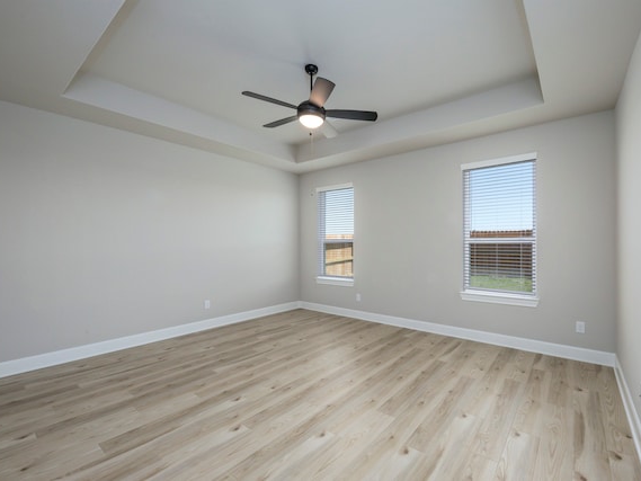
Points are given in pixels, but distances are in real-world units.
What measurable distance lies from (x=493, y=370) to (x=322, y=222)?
3.67 metres

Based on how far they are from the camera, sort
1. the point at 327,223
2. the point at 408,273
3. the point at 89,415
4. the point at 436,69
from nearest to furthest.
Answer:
the point at 89,415
the point at 436,69
the point at 408,273
the point at 327,223

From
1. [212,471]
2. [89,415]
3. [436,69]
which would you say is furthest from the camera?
[436,69]

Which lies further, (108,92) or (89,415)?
(108,92)

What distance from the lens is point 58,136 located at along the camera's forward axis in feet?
11.3

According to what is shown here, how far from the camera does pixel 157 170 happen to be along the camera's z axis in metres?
4.22

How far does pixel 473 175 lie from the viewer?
4111mm

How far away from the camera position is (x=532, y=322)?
3594mm

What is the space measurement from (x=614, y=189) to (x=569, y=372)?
1.88 m

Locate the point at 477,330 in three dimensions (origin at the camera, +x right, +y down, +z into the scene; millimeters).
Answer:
(2019, 1159, 3997)

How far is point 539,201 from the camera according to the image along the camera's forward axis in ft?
11.7

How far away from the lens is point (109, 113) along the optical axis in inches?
133

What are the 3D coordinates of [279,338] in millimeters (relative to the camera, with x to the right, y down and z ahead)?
(-538, 1313, 4219)

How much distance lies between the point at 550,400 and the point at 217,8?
3.93m

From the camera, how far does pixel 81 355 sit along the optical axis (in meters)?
3.56

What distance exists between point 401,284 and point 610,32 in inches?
136

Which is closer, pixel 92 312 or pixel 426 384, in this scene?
pixel 426 384

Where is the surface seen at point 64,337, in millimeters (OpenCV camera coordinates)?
(-2775, 1053, 3473)

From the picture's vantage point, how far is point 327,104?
3841 mm

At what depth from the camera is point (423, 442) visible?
200cm

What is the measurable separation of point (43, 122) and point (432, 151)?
4.61m

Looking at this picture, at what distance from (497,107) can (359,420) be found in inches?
132

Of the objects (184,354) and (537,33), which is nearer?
(537,33)
